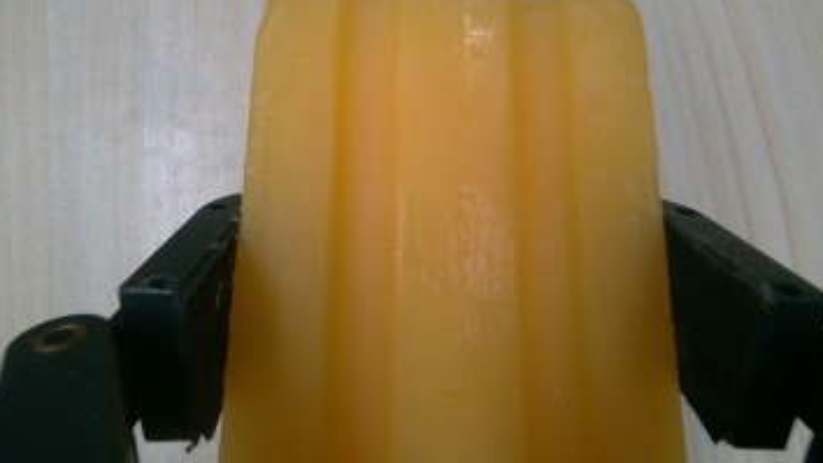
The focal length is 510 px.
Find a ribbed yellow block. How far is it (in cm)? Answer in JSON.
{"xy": [452, 336], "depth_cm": 7.3}
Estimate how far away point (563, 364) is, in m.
0.074
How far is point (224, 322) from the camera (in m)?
0.075
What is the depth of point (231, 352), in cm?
7.5
